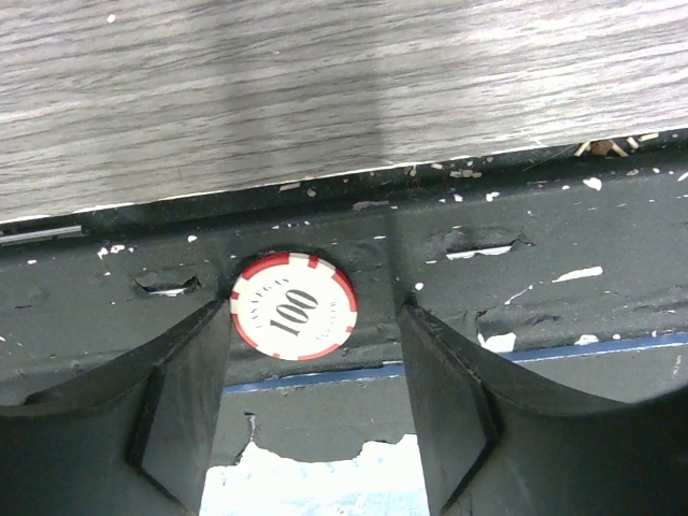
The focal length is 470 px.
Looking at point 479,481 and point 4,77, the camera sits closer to point 479,481.
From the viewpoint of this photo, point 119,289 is 144 millimeters away.
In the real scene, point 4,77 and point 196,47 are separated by 50 millimeters, point to point.
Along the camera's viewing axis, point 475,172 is 132 millimeters out.
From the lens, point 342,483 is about 190 millimeters away.
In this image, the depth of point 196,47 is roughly 111 millimeters.
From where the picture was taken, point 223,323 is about 136 millimeters away.
